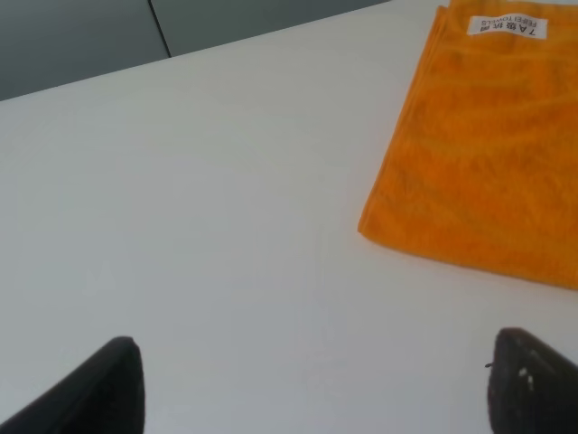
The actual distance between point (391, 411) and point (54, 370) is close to 24.9 centimetres.
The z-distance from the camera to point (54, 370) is 41.7 centimetres.
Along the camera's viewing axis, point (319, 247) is 45.8 centimetres out.
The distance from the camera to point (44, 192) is 53.7 centimetres.
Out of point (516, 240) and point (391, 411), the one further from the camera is point (516, 240).
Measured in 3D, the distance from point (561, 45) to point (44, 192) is 53.8 centimetres.
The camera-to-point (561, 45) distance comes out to 56.7 centimetres.
